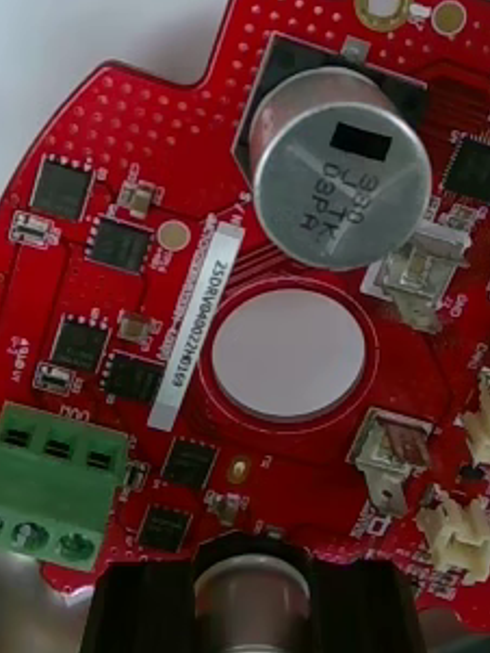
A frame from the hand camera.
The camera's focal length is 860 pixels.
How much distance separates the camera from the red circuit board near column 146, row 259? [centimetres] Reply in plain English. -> It's roughly 10 cm from the lens.
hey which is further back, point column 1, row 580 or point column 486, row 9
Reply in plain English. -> Point column 1, row 580.
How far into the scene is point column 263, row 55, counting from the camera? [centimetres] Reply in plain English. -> It's roughly 9 cm from the lens.
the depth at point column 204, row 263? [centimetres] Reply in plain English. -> 10 cm or so.
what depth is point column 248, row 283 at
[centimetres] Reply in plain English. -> 10 cm or so.
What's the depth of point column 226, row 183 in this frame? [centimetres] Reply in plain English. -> I'd say 10 cm.
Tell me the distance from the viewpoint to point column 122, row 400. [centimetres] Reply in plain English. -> Close to 11 cm.
